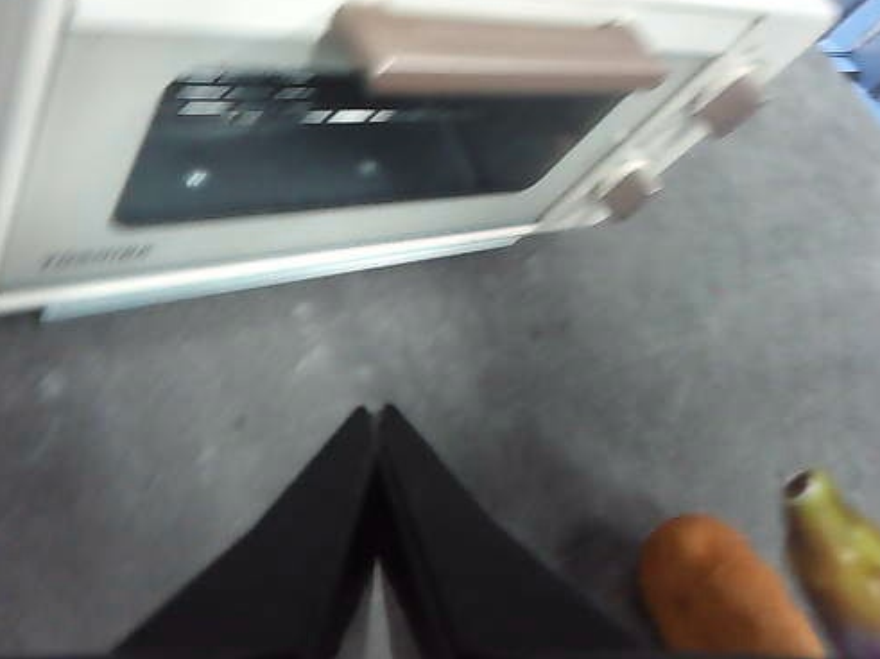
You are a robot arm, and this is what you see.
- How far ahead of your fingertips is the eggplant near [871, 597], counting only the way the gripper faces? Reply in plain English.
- The remaining forward travel before the fingers are even with the eggplant near [871, 597] is 5.0 in.
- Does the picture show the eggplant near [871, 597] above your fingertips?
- No.
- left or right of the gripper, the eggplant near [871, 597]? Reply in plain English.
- In the photo, the eggplant near [871, 597] is found to the right of the gripper.
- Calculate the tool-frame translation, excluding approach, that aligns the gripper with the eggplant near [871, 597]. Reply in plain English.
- Aligning the claw with the eggplant near [871, 597] in the gripper's own frame takes 7.0 in right and 6.2 in down.
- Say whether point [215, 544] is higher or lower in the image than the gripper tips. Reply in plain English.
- Point [215, 544] is lower in the image.
